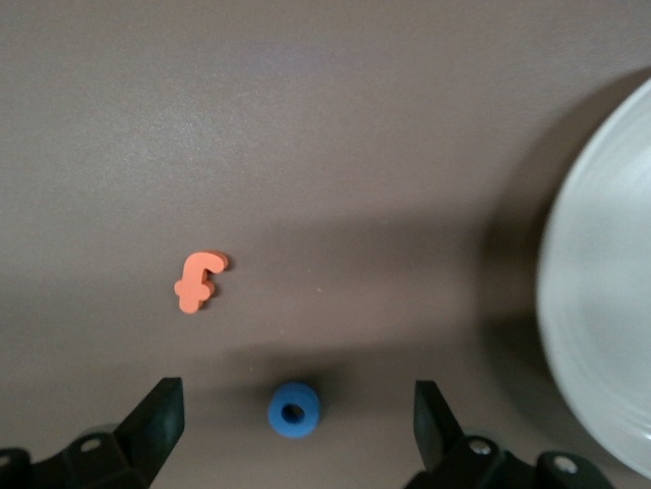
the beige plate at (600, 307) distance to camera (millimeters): 175
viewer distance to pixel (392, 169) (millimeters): 179
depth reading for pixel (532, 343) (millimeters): 187
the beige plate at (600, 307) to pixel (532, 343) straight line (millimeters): 33
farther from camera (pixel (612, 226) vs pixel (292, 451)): pixel (292, 451)
